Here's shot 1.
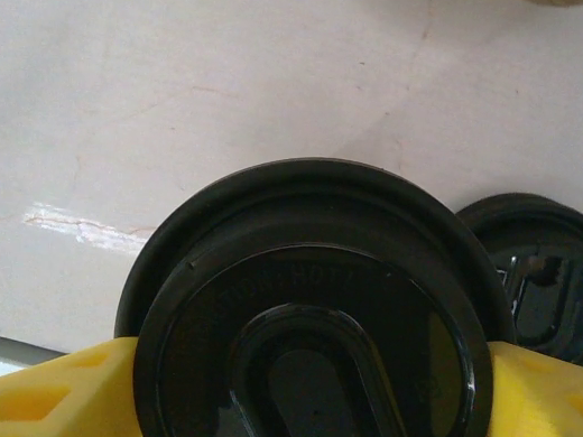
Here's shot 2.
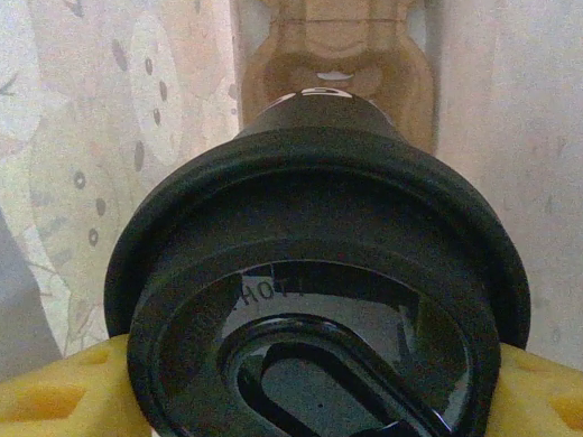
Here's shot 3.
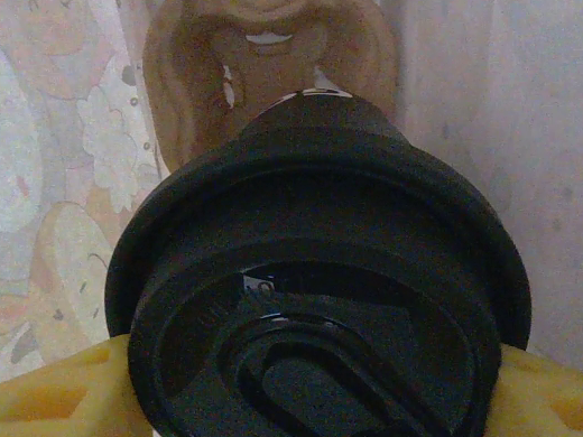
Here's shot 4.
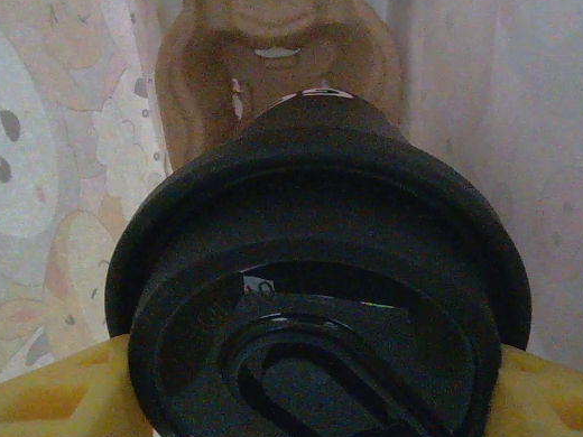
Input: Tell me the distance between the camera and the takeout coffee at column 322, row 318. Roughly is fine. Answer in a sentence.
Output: The camera sees the takeout coffee at column 322, row 318 at a depth of 3 in.
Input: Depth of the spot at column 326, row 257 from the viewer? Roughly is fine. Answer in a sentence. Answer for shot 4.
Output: The distance between the lens and the spot at column 326, row 257 is 3 in.
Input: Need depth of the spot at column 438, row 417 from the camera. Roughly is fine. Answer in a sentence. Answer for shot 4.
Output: Seen from the camera, the spot at column 438, row 417 lies at a depth of 3 in.
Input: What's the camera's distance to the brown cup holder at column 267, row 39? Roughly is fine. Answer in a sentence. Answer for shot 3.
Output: From the lens, the brown cup holder at column 267, row 39 is about 8 in away.
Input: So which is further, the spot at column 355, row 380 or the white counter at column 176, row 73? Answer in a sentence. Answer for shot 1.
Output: Between the spot at column 355, row 380 and the white counter at column 176, row 73, the more distant from the lens is the white counter at column 176, row 73.
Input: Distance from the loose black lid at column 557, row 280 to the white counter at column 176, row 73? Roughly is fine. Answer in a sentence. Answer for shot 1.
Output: The actual distance between the white counter at column 176, row 73 and the loose black lid at column 557, row 280 is close to 7 in.
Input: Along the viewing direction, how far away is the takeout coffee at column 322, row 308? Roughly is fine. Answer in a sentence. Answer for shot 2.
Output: From the lens, the takeout coffee at column 322, row 308 is about 3 in away.
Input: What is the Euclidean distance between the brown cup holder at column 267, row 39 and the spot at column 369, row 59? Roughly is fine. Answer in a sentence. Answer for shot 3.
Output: The straight-line distance between the brown cup holder at column 267, row 39 and the spot at column 369, row 59 is 2 in.
